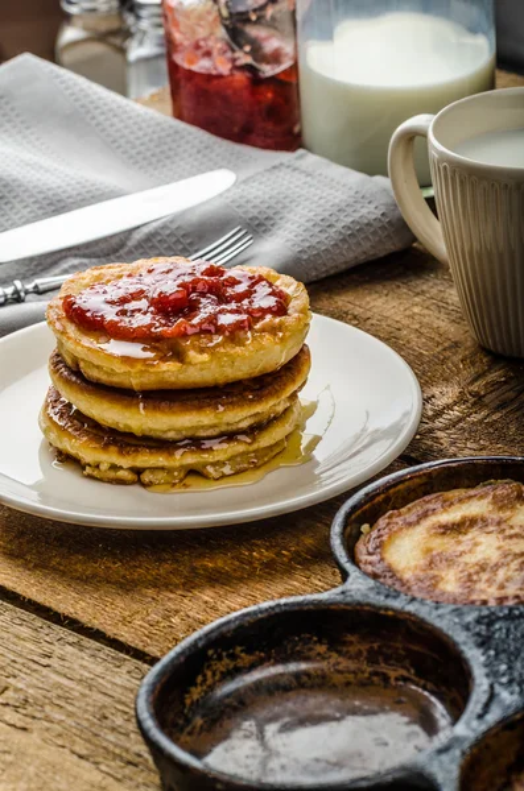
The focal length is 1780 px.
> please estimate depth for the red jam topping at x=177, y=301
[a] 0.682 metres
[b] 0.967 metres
[a]
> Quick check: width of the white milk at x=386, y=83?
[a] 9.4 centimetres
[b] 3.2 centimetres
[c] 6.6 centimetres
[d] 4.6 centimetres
[a]
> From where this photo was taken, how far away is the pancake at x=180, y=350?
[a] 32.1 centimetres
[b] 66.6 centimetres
[b]
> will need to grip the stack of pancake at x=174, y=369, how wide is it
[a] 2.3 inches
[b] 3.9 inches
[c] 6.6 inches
[b]
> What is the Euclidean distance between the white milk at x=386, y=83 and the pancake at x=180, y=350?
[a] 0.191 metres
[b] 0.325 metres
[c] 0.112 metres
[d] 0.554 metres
[b]
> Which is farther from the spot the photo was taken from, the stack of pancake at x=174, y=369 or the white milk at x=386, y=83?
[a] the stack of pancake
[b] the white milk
[b]
